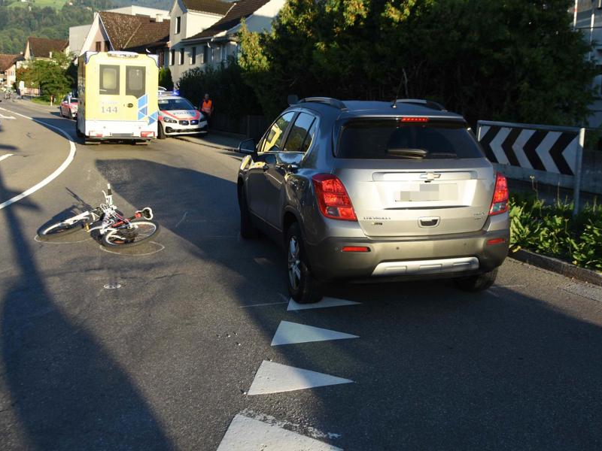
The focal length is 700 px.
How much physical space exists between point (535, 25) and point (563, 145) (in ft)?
19.4

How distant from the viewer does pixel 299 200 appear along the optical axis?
20.1 ft

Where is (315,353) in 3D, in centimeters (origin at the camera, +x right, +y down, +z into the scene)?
(11, 93, 505)

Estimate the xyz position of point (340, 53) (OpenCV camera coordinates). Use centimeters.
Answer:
(111, -482, 1944)

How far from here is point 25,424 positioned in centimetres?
395

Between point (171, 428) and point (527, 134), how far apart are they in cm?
731

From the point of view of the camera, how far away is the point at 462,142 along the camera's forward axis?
610 centimetres

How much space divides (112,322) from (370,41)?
587 inches

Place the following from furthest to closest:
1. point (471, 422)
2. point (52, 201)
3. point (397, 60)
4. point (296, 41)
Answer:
point (296, 41)
point (397, 60)
point (52, 201)
point (471, 422)

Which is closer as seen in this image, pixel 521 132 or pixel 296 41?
pixel 521 132

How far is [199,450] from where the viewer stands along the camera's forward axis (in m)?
3.65

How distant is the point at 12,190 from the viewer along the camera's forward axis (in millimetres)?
12962

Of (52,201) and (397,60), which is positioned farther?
(397,60)

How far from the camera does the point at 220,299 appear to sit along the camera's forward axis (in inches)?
252

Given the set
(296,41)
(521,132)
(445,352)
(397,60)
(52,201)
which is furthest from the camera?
(296,41)

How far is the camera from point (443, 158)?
5.88m

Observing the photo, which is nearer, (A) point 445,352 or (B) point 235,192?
(A) point 445,352

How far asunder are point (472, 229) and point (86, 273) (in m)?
3.95

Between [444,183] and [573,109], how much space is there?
31.3 ft

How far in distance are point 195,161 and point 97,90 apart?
5.12 m

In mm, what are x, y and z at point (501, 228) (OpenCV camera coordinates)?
(1739, 23, 5963)

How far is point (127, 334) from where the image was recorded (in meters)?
5.40

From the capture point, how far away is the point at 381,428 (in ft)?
12.6
